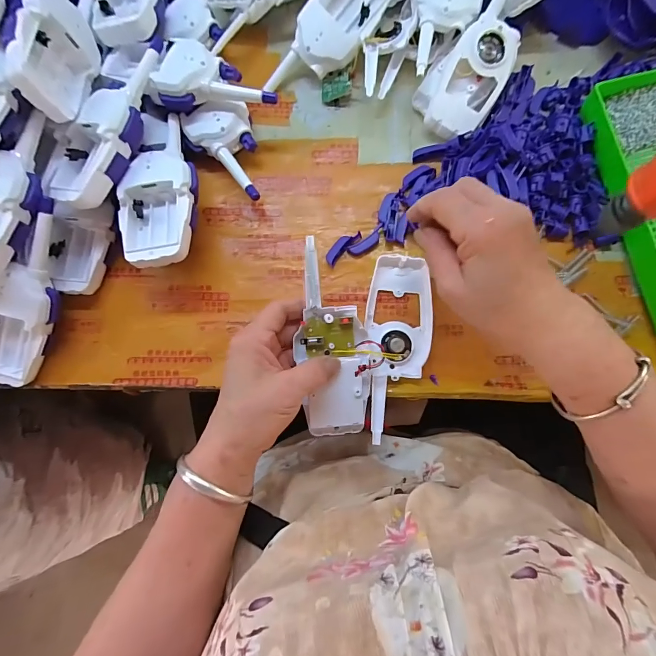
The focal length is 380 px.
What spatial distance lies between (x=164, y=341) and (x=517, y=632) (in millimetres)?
333

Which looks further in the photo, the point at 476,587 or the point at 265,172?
the point at 265,172

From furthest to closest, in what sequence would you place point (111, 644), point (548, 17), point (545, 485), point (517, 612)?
point (548, 17) > point (545, 485) > point (111, 644) > point (517, 612)

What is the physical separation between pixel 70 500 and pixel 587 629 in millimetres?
748

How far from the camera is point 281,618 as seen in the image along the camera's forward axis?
0.661 ft

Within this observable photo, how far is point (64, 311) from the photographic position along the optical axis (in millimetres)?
365

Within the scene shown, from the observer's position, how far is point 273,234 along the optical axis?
1.241 feet

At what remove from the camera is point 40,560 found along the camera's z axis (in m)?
0.627

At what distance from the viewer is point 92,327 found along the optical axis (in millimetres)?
372

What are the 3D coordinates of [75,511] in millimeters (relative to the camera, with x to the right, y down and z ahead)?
(-441, 320, 662)

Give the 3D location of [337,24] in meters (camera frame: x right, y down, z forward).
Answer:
(0.010, -0.301, 0.376)

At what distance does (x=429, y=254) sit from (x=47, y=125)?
1.156 feet

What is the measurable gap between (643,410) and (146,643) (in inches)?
13.87

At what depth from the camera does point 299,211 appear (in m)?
0.380

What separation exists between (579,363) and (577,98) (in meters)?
0.289

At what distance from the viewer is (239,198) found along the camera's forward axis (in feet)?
1.272

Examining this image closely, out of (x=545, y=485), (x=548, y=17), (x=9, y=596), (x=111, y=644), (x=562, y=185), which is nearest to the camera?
(x=111, y=644)

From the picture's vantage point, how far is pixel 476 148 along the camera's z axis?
36.7cm

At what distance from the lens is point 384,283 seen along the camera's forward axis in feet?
1.184

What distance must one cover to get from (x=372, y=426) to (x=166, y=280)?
0.243 m

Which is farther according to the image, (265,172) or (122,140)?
(265,172)

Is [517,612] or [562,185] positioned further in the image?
[562,185]

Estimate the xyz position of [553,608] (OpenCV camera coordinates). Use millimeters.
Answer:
(107, 133, 180)
